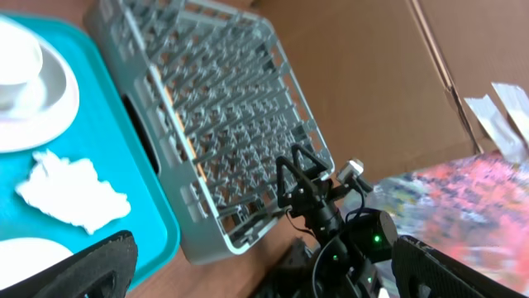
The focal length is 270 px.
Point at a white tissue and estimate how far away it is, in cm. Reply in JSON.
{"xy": [63, 190], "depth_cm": 32.4}
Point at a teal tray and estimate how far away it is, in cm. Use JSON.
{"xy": [100, 139], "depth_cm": 41.1}
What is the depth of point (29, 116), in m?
0.339
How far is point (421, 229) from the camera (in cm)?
95.8
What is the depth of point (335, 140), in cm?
102.7
